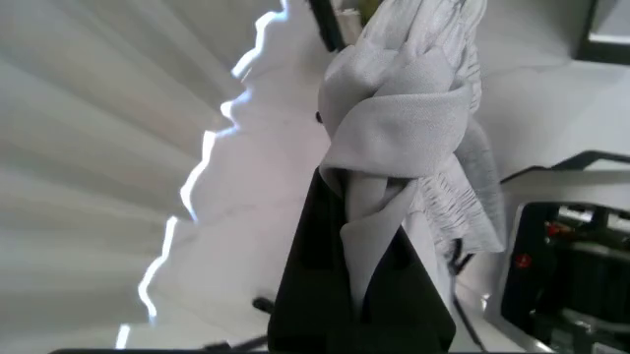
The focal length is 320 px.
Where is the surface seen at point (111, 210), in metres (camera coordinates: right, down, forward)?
(-0.658, 0.109, 1.038)

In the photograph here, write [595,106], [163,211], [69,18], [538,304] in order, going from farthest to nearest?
1. [163,211]
2. [595,106]
3. [69,18]
4. [538,304]

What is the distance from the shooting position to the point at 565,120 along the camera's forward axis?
98.2 cm

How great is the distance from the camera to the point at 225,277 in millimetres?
1179

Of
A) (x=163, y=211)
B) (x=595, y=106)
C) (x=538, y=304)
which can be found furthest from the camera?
(x=163, y=211)

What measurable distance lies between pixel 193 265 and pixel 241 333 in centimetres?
32.7

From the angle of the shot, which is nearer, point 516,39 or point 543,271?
point 543,271

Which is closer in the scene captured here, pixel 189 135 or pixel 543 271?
pixel 543 271

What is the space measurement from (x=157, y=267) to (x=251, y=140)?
644 mm

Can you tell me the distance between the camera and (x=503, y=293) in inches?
27.07

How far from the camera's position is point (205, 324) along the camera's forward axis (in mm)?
1146

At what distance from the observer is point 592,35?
0.93 meters

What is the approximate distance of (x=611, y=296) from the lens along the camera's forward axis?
635 millimetres

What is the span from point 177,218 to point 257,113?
541 millimetres

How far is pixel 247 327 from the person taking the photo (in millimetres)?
1094

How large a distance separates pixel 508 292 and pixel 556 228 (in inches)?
8.00

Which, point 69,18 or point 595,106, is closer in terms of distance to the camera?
point 69,18

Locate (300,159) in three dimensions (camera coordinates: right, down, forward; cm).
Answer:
(-4.5, -6.9, 122.4)

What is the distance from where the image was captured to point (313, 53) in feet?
4.46

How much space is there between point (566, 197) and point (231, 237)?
1.03m

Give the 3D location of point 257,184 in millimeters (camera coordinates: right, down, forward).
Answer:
(-216, 26, 1258)

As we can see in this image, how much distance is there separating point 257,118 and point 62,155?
695 millimetres

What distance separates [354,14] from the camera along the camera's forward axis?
2.589 feet
